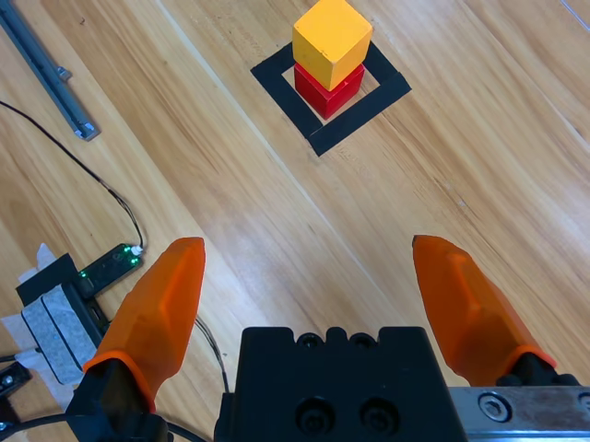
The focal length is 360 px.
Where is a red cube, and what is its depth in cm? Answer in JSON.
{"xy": [326, 101], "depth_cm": 28.7}
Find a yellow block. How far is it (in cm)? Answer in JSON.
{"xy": [333, 34], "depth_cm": 24.2}
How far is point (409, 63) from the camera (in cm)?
31.9
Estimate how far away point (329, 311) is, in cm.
30.3
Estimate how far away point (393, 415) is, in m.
0.066
